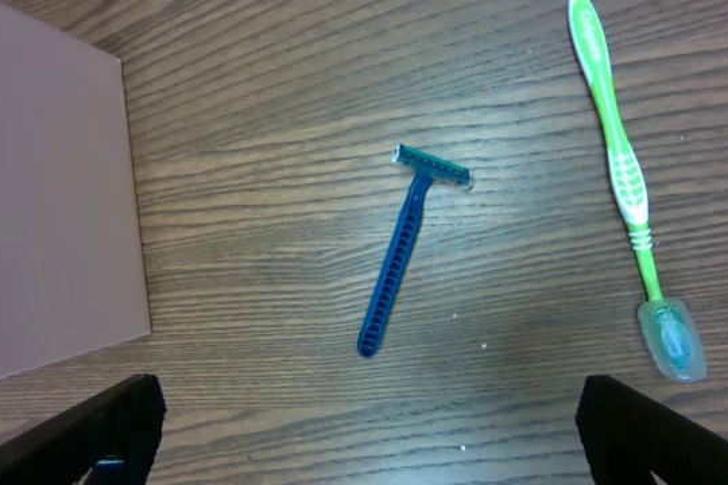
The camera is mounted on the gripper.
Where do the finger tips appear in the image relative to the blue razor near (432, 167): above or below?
below
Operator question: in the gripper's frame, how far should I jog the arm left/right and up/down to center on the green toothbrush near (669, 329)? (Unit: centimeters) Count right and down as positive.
(+13.3, +4.3)
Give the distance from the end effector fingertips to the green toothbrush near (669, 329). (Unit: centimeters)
16.4
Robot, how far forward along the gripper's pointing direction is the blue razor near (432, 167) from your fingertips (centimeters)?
15.0
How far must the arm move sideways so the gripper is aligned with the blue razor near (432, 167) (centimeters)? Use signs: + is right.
+3.4
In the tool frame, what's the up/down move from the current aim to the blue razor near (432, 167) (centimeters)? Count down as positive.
-1.2
